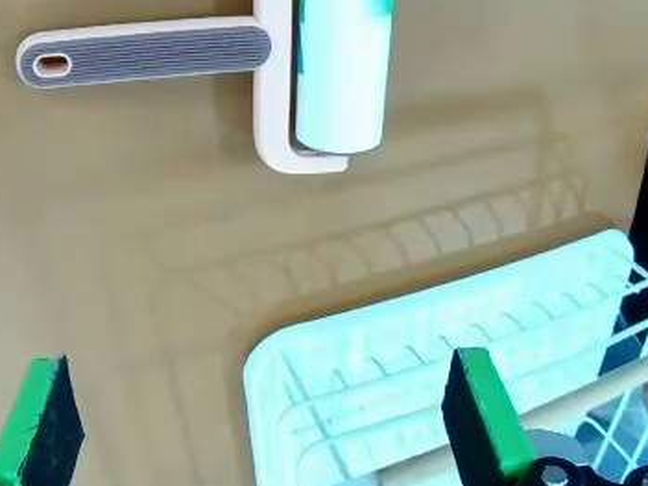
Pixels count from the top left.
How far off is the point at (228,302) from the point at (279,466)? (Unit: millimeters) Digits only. 159
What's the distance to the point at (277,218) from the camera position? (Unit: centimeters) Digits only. 36.8
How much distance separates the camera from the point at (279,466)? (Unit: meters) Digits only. 0.473
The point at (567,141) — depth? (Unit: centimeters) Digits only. 42.2
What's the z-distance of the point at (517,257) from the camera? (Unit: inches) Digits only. 18.2
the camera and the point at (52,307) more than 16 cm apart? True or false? True.
